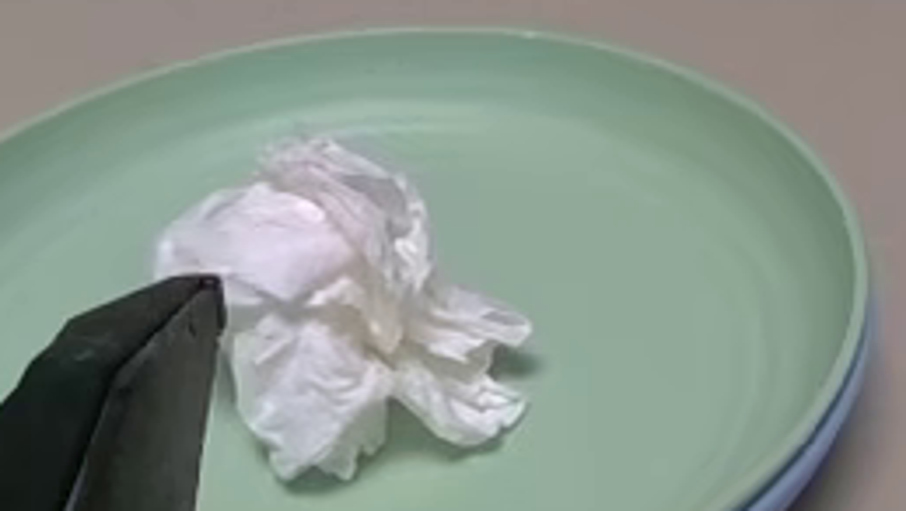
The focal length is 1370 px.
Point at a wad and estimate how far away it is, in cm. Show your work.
Location: (341, 344)
Opposite edges: (246, 183), (417, 418)
Apparent size = √((417 − 246)² + (418 − 183)²) = 291 px
True size ≈ 4.9 cm
Depth = focal length × true size ÷ apparent size = 1370 × 4.9 ÷ 291 = 23.1 cm
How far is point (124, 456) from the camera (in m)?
0.095
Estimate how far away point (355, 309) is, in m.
0.224
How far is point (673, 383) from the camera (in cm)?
23.4
